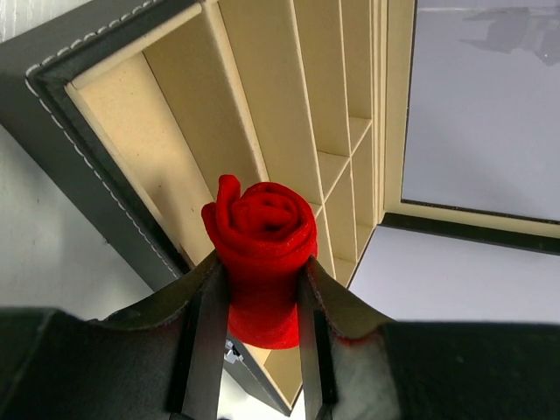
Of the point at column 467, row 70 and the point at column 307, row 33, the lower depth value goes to the point at column 307, row 33.
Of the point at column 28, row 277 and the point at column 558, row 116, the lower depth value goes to the point at column 28, row 277.
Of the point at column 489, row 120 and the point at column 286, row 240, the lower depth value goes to the point at column 286, row 240.
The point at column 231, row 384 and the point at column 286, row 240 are 235 mm apart.
